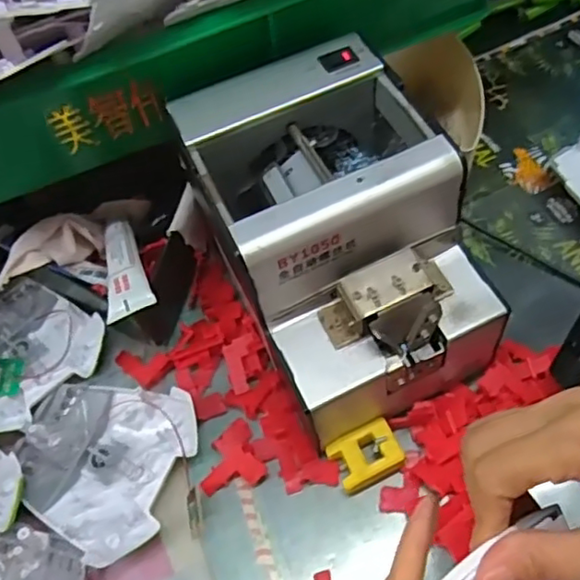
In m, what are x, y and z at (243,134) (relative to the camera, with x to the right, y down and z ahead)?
(-0.025, -0.087, 0.346)

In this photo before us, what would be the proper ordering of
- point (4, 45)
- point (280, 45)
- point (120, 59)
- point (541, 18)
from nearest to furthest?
point (4, 45)
point (120, 59)
point (280, 45)
point (541, 18)

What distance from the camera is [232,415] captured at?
0.401 metres

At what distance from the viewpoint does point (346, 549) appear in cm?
35.4

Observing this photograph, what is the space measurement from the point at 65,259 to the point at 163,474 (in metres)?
0.155

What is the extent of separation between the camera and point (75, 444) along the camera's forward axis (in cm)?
39.7

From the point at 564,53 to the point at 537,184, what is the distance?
14.9 centimetres

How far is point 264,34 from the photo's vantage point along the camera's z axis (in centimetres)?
36.2

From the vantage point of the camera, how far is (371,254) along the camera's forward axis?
344 millimetres

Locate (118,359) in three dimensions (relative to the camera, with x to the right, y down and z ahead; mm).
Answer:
(-116, 47, 434)

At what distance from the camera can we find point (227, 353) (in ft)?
1.347

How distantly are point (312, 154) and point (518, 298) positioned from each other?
7.42 inches

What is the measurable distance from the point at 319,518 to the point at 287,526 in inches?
0.76

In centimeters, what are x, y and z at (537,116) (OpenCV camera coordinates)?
(20.5, -14.4, 49.6)

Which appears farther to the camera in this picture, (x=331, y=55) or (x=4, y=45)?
(x=331, y=55)

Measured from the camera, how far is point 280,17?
1.163ft

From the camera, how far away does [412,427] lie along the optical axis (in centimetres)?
37.9

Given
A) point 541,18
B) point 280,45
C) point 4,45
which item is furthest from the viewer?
point 541,18

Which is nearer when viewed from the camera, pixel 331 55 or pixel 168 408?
pixel 331 55

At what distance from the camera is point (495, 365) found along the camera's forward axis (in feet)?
1.261

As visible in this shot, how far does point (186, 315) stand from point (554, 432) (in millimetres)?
284

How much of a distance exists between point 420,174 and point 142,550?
26.7 centimetres

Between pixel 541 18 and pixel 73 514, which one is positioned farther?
pixel 541 18
